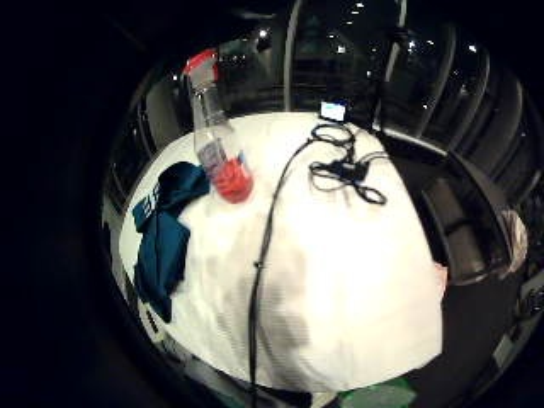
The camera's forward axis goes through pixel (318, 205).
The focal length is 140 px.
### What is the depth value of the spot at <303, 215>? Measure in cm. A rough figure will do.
25 cm

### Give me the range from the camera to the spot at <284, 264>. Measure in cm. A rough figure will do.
20 cm

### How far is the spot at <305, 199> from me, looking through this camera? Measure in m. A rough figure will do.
0.27 m

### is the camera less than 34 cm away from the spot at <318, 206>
Yes

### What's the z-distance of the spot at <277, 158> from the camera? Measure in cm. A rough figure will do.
34 cm

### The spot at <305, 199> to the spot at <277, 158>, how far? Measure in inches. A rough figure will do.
6 in

